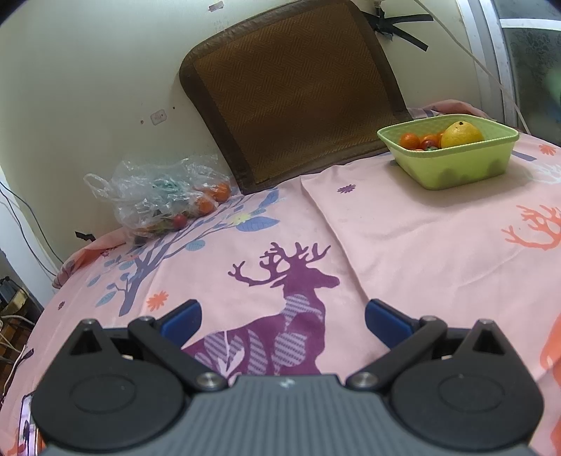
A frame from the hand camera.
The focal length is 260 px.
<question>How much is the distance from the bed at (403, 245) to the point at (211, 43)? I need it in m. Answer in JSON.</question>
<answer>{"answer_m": 0.469}</answer>
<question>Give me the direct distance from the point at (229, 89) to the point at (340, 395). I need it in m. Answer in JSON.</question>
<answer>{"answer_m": 0.500}</answer>
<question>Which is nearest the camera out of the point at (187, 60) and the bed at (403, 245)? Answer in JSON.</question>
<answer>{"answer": "bed at (403, 245)"}</answer>
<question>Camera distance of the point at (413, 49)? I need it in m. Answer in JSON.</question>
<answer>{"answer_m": 0.401}</answer>
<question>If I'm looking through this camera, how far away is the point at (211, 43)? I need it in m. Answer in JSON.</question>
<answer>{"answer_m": 0.369}</answer>
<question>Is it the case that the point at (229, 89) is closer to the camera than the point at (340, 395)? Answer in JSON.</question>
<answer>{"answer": false}</answer>
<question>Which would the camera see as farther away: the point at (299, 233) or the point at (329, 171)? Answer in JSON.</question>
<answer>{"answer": "point at (329, 171)"}</answer>
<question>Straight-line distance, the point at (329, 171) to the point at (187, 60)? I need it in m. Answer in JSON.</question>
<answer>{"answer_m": 0.345}</answer>
